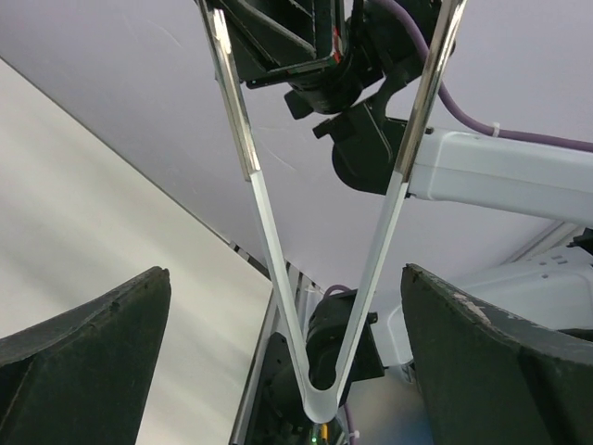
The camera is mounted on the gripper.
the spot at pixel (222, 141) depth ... 64.4 centimeters
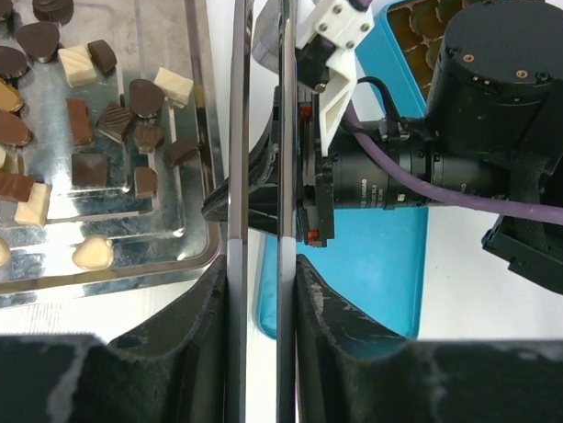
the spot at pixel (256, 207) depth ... 27.4 centimeters
